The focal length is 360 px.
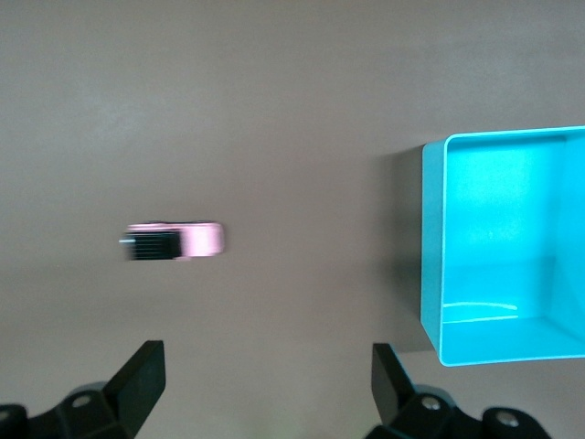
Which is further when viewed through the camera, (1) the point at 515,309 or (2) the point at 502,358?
(1) the point at 515,309

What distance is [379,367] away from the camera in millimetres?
132

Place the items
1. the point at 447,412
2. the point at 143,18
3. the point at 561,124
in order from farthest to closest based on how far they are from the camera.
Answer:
the point at 561,124
the point at 143,18
the point at 447,412

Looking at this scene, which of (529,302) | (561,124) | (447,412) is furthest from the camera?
(529,302)

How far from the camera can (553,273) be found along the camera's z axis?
1.900ft

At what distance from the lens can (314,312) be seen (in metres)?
0.586

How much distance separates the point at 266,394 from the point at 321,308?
7.37 inches

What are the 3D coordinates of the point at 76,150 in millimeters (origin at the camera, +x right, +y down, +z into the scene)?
(-327, -106, 526)

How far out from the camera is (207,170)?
1.757 feet

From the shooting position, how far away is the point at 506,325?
57.6cm

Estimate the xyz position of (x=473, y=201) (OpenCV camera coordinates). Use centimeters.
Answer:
(28.1, -3.0, 55.2)

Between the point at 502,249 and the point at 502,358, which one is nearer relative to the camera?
the point at 502,358

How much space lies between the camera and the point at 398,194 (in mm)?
549

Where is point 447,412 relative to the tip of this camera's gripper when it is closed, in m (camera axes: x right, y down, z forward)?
(0.054, -0.005, -0.064)

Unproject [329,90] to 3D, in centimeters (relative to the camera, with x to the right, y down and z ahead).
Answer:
(5.1, -19.1, 51.5)

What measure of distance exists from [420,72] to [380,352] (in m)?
0.486

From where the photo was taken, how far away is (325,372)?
0.610 m

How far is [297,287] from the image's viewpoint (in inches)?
22.70

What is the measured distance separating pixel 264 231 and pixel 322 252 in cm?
9.7

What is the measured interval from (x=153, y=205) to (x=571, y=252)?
2.180ft

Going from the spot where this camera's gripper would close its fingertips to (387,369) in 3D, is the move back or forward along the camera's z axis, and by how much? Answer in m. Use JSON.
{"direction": "back", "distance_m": 0.040}

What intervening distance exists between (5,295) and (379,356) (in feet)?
2.192

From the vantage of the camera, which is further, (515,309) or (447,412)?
(515,309)

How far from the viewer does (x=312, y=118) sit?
523mm

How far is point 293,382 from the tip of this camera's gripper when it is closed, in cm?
50.0

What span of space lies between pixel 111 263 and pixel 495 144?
628 millimetres

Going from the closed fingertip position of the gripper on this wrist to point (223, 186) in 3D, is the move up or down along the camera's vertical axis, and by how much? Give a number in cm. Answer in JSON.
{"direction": "up", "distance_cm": 11.3}
